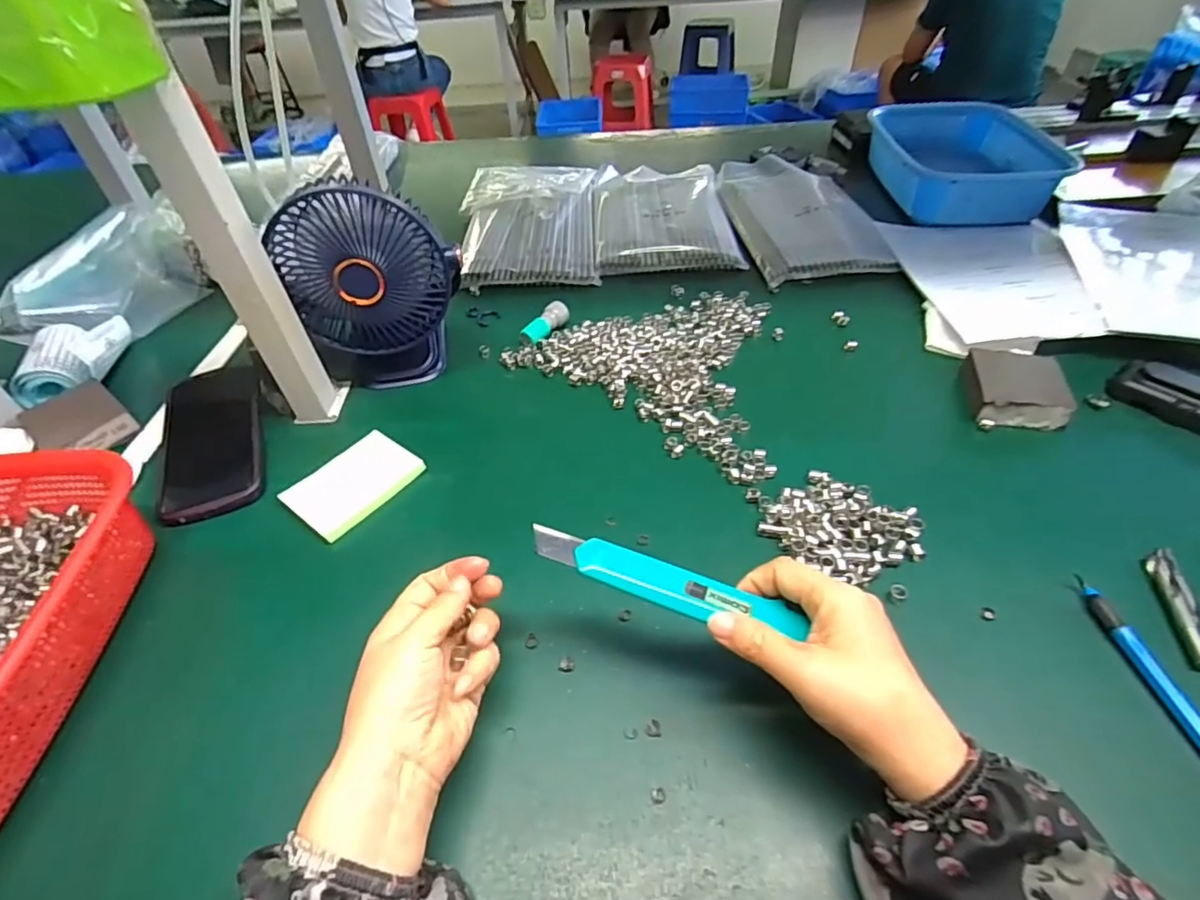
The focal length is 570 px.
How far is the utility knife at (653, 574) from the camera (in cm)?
30.8
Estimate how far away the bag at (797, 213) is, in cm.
76.4
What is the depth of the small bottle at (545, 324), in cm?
60.0
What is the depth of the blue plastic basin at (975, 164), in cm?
80.8
